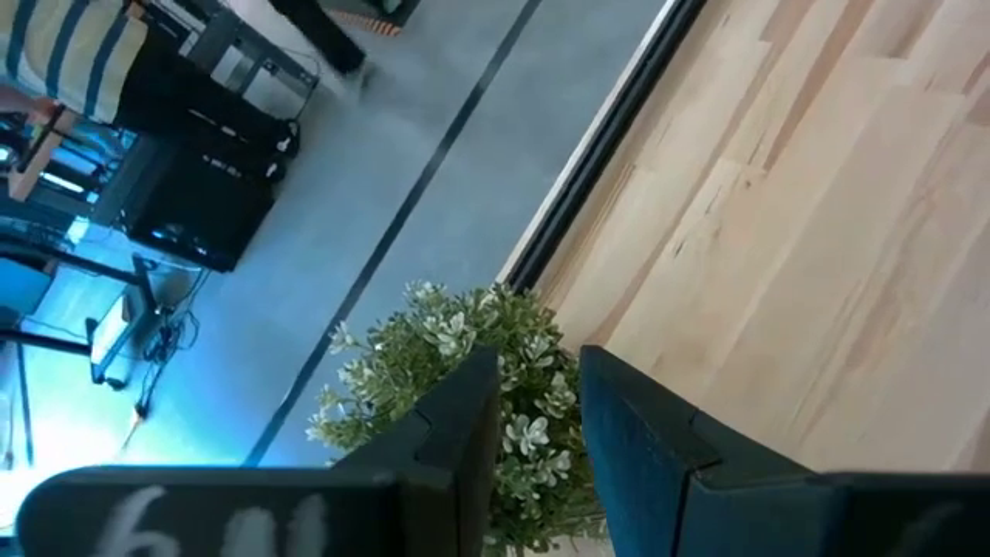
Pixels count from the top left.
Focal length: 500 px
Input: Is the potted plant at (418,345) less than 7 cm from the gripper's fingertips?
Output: No
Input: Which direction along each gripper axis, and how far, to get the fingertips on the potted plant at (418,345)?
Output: 5.1 cm left, then 6.1 cm down, then 13.1 cm forward
